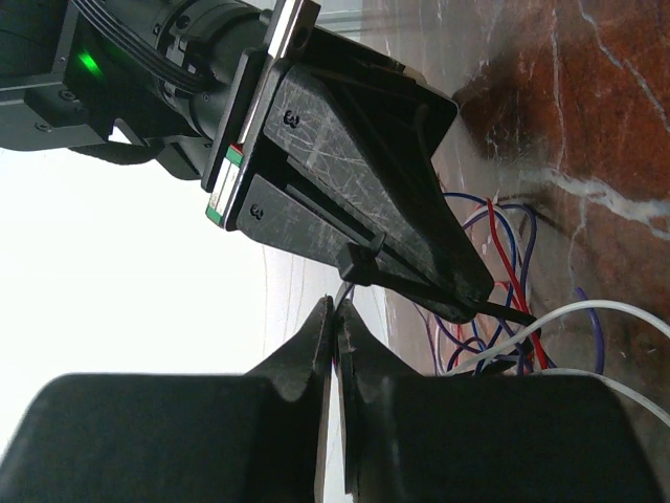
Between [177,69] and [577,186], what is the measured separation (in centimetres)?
15.4

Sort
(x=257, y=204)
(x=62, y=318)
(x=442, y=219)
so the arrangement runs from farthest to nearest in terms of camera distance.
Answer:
(x=62, y=318)
(x=257, y=204)
(x=442, y=219)

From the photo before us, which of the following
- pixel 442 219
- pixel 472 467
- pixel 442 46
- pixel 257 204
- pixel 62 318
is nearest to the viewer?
pixel 472 467

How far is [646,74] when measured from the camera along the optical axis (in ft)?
0.304

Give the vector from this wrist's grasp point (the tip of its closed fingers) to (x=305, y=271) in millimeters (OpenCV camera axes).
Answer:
(-48, 15, 559)

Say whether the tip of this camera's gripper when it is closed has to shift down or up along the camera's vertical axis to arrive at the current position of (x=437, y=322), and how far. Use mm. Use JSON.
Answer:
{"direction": "down", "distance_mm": 36}

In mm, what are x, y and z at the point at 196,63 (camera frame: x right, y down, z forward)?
(-56, -76, 164)

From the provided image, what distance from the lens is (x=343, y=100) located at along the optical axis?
118 millimetres

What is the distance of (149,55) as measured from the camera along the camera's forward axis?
6.63 inches

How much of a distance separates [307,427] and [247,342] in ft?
2.230

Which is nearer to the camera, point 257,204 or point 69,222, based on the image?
point 257,204

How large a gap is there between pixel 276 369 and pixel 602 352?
0.096 meters

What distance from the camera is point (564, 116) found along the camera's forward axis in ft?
0.413

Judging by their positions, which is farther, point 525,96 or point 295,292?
point 295,292

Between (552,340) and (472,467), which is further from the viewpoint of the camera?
(552,340)

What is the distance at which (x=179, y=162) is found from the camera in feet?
0.817

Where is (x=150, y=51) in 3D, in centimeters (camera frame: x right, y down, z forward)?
(-7.7, -8.3, 16.8)

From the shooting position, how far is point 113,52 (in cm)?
18.5

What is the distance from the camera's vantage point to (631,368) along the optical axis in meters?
0.106

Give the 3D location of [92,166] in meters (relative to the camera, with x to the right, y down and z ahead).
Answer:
(-0.422, -0.150, 0.704)

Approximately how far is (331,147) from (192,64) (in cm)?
8.8

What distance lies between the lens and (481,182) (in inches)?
7.97

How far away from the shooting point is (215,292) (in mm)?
703

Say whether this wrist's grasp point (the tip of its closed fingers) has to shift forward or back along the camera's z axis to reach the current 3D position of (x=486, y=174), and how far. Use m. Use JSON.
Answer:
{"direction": "forward", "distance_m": 0.044}

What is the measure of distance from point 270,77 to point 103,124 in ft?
0.357

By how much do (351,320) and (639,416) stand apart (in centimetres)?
7.9

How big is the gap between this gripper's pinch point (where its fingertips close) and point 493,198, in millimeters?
97
